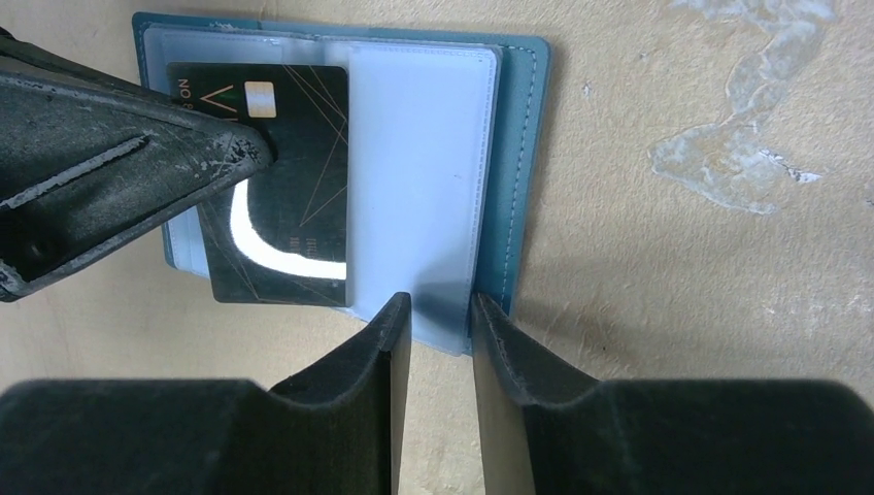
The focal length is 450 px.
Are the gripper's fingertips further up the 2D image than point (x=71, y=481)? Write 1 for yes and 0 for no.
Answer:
1
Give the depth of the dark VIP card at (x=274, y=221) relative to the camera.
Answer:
16.1 cm
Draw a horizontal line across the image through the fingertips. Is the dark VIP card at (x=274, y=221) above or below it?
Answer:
above
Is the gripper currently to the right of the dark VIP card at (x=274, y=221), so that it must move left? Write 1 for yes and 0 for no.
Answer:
1
